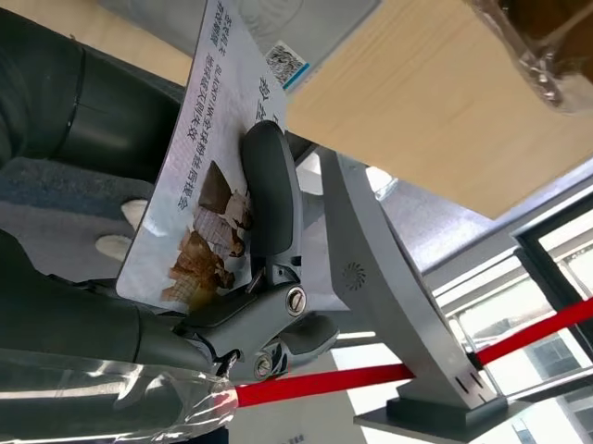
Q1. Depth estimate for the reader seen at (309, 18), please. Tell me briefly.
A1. In camera coordinates, the reader seen at (309, 18) has a depth of 0.18 metres.

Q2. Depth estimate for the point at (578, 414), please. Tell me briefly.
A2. In camera coordinates, the point at (578, 414) has a depth of 2.84 metres.

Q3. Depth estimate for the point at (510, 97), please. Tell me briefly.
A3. In camera coordinates, the point at (510, 97) has a depth of 0.35 metres.

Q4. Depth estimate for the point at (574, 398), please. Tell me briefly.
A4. In camera coordinates, the point at (574, 398) has a depth of 2.87 metres.

